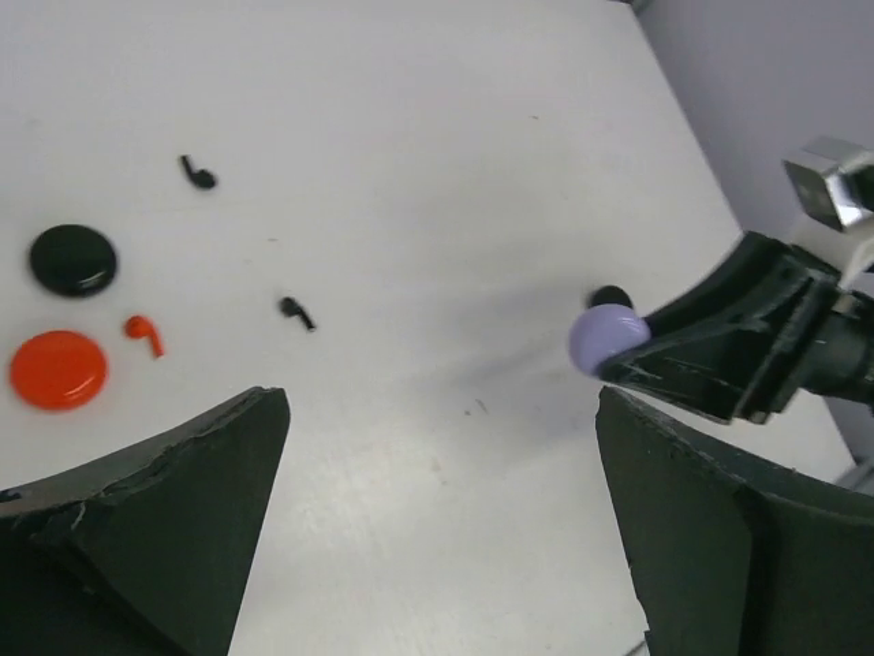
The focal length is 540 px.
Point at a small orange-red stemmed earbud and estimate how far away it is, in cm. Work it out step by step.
Pixel: (138, 327)
Edge pixels: (129, 320), (163, 347)
Span in pixels = sqrt((163 - 129)**2 + (347 - 320)**2) = 43 px
True span ~ 2.7 cm
Distance from the camera = focal length * true span / span in pixels = 540 * 2.7 / 43 = 33.9 cm
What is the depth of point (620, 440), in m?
0.128
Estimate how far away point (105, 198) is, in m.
0.371
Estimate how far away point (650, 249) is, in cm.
61.6
